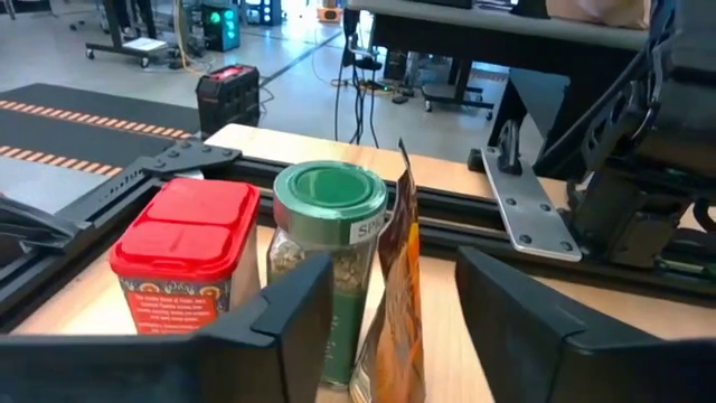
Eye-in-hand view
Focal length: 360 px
If you spun the picture half a turn, which of the brown sachet at (396, 381) or the green-lidded jar at (329, 194) would sit lower in the frame? -> the green-lidded jar
If the image is covered over from the bottom upward, is the brown sachet at (396, 381) hidden before the green-lidded jar at (329, 194)? -> yes
